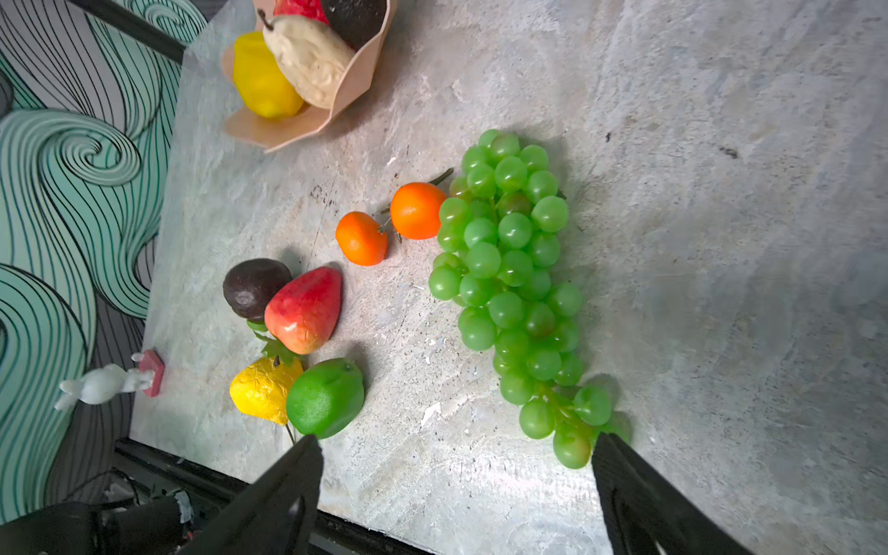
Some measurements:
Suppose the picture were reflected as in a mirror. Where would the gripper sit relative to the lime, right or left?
Left.

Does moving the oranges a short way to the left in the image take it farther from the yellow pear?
No.

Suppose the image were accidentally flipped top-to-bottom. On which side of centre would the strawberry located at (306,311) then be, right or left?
Left.

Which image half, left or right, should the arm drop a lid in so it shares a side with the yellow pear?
Left.

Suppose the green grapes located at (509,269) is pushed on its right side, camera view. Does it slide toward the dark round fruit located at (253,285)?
Yes.

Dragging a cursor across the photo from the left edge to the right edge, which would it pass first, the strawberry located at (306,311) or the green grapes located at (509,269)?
The strawberry.

